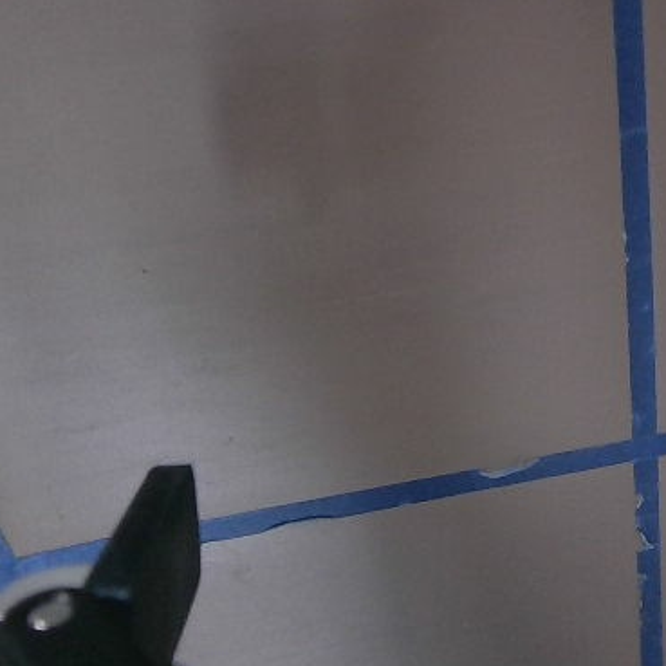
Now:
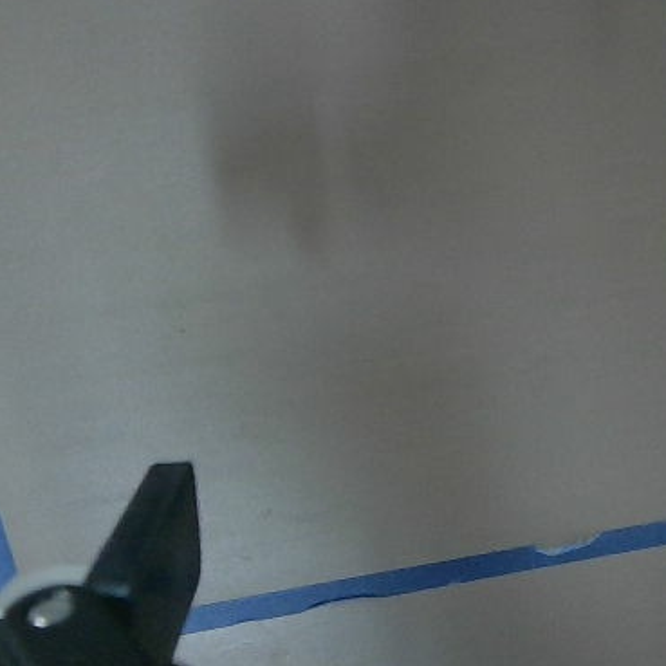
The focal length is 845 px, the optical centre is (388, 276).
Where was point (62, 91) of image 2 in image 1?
[23, 40]
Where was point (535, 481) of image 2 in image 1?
[478, 409]
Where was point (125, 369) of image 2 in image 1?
[90, 307]
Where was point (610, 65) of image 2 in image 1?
[548, 18]
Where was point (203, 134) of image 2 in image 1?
[160, 82]
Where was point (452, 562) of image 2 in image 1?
[401, 485]
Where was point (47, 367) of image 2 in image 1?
[16, 305]
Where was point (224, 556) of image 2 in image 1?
hidden
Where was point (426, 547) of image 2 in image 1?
[378, 472]
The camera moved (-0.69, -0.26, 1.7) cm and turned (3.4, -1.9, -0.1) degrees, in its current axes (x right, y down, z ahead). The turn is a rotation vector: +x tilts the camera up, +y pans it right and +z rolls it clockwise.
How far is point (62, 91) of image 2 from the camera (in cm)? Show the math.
Same point in image 1: (23, 40)
Lens distortion: small
Without the rotation = (23, 40) rotated by (-3.4, 1.9, 0.1) degrees = (61, 95)
Shift in y = 95 − 91 = 4 px, too small to triangulate
Estimated depth ≈ 24.0 cm
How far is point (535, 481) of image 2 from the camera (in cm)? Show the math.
Same point in image 1: (478, 409)
Lens distortion: small
Without the rotation = (478, 409) rotated by (-3.4, 1.9, 0.1) degrees = (507, 462)
Shift in x = 507 − 535 = -28 px
Pixels from centre = 507 − 388 = 119 px
Depth = (focal length × move right − pixels from centre × move ahead) ÷ shift = (845 × (-0.69) − 119 × 1.7) ÷ (-28) = (-583.05 − 202.3) ÷ (-28) = -785.35 ÷ (-28) = 28.0 cm
